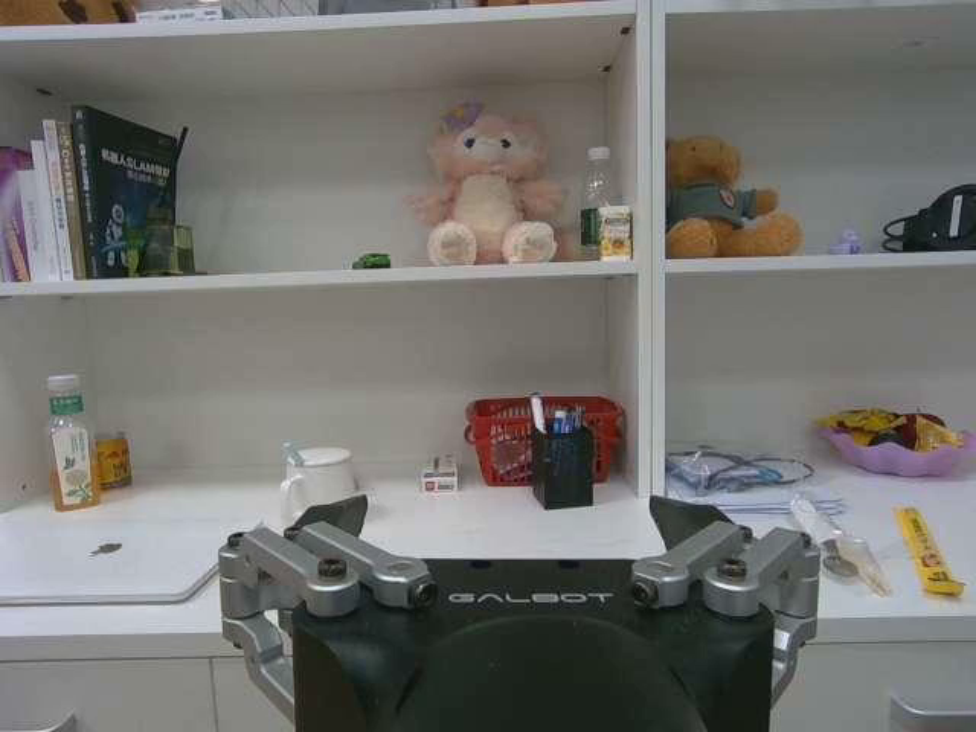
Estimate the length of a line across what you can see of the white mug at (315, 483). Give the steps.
Real size ≈ 9.6 cm
Edge pixels: (281, 490), (353, 476)
Size in pixels = sqrt((353 - 281)^2 + (490 - 476)^2) = 73 px
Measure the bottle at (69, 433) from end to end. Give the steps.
Real size ≈ 20.3 cm
Edge pixels: (64, 376), (77, 508)
Size in pixels = sqrt((77 - 64)^2 + (508 - 376)^2) = 133 px
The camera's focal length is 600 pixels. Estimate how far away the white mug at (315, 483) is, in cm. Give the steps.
Distance from the camera = focal length * real size / size in pixels = 600 * 9.6 / 73 = 78.9 cm
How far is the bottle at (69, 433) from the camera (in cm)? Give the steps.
Distance from the camera = focal length * real size / size in pixels = 600 * 20.3 / 133 = 91.6 cm
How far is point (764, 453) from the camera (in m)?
1.07
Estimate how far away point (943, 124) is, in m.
1.03
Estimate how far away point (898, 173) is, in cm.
104.7
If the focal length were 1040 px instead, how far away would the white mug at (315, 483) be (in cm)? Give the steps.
Distance from the camera = focal length * real size / size in pixels = 1040 * 9.6 / 73 = 136.8 cm
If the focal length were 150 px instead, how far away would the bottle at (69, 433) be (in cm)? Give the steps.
Distance from the camera = focal length * real size / size in pixels = 150 * 20.3 / 133 = 22.9 cm
